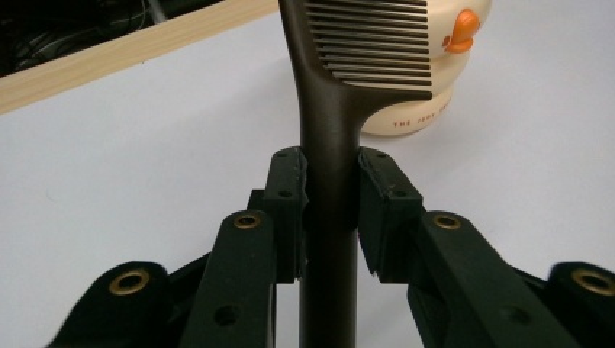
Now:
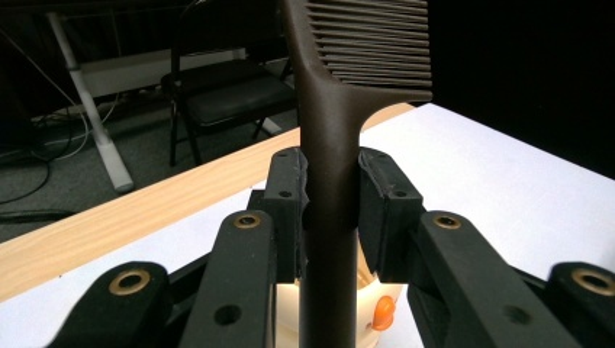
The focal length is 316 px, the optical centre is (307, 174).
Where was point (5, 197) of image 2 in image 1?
hidden
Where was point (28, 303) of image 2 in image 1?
[122, 77]
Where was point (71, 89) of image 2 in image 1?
out of view
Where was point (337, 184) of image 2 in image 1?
moved
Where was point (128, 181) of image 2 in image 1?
hidden
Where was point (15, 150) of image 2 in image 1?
[85, 28]
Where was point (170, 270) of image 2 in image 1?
[238, 58]
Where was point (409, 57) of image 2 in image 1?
moved
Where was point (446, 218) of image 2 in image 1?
on the gripper
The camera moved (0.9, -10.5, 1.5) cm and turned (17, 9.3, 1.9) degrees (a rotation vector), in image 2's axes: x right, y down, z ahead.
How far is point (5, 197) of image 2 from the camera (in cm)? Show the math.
In image 1: hidden, so can't triangulate
Depth ≈ 121.0 cm
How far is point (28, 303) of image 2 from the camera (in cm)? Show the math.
In image 1: (122, 77)
Lens distortion: small
With the camera's turn undone = (122, 77) rotated by (-17, -9.3, -1.9) degrees = (54, 176)
Parallax in y = 176 - 303 = -127 px
Pixels from centre = 176 - 174 = 2 px
Depth = (focal length · move down - pixels from centre · move ahead) / parallax = (316 · (-10.5) - 2 · 1.5) / (-127) = (-3318 - 3) / (-127) = -3321 / (-127) = 26.1 cm
